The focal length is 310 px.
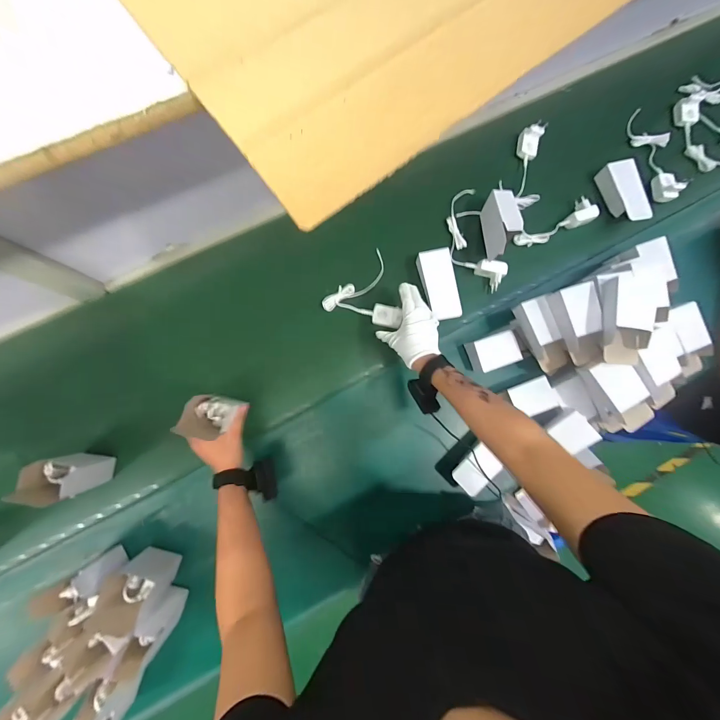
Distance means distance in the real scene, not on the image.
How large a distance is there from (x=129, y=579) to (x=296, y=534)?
0.874ft

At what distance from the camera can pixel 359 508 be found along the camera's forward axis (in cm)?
62.5

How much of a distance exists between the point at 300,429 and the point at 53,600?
1.477ft

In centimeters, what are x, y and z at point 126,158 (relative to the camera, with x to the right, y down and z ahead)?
(-36.1, -31.2, 47.6)

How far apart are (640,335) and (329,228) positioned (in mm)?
602

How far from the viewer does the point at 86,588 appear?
1.608ft

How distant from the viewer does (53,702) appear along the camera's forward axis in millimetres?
462

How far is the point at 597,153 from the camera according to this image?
0.698 m

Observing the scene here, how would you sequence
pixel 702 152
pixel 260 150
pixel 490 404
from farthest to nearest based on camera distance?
1. pixel 702 152
2. pixel 490 404
3. pixel 260 150

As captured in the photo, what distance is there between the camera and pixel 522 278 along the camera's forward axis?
686mm

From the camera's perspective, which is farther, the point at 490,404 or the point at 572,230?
the point at 572,230

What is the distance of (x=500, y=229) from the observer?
62.0 cm

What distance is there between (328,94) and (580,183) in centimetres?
75.8

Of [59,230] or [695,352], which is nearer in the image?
[59,230]

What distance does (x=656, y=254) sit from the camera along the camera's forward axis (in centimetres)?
59.3

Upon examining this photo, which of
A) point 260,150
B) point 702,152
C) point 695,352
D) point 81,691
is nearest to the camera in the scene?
point 260,150

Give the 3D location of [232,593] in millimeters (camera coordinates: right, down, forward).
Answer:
(-161, 294, 387)

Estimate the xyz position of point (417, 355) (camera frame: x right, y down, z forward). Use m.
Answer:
(0.098, -0.008, 0.522)

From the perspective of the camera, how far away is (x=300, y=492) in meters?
0.606

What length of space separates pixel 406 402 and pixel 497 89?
0.533 meters

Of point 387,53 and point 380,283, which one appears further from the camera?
point 380,283

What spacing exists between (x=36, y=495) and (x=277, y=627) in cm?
43.3

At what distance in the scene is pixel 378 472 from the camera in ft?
2.135
